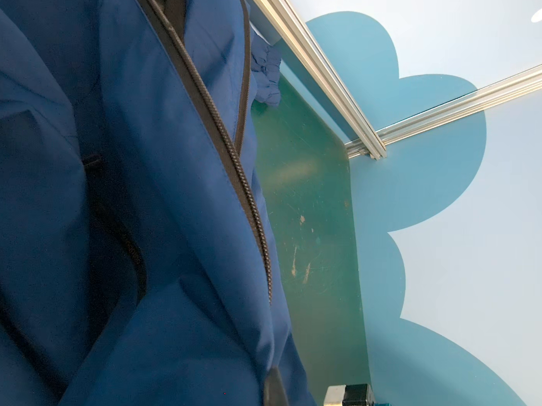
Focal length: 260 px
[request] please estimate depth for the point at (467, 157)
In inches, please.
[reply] Its depth is about 26.2in.
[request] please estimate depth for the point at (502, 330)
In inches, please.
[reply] Its depth is about 21.7in.
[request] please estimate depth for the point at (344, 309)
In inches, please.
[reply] Its depth is about 22.9in.
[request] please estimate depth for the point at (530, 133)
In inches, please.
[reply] Its depth is about 24.1in.
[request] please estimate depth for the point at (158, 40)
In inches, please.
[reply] Its depth is about 4.9in.
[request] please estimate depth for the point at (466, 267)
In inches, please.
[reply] Its depth is about 24.0in.
